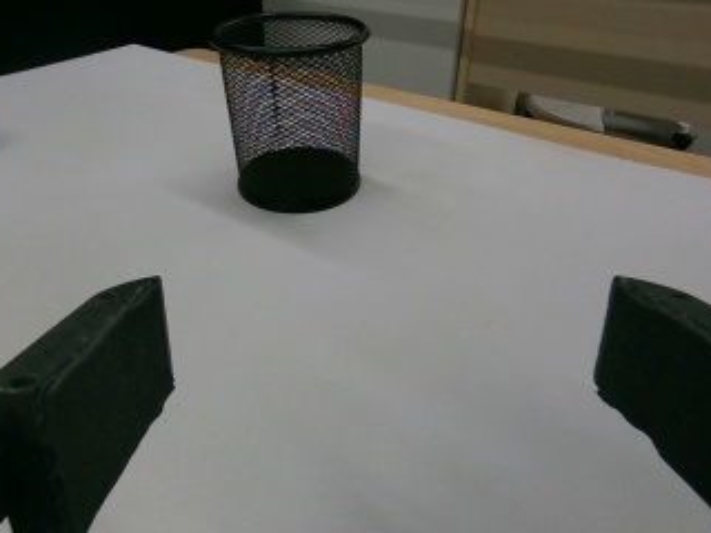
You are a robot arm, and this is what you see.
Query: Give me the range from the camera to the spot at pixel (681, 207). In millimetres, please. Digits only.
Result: 313
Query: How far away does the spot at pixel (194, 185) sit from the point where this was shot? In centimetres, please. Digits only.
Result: 33.1
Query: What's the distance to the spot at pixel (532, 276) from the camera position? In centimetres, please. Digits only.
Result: 25.6
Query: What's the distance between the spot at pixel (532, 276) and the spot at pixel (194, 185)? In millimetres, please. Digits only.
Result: 227
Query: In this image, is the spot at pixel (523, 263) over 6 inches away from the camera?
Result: Yes
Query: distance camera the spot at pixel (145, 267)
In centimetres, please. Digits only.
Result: 25.8
